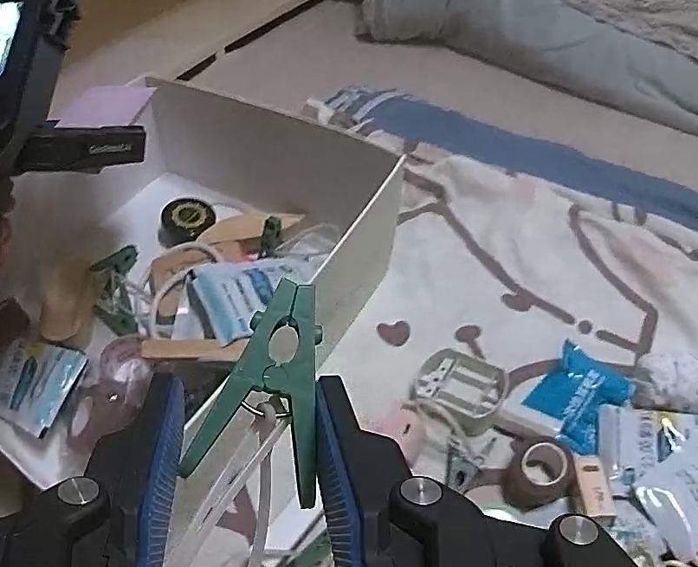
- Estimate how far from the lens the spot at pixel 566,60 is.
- 64.2 centimetres
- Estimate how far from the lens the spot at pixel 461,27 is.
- 69.4 centimetres
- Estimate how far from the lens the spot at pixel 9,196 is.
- 22.8 centimetres
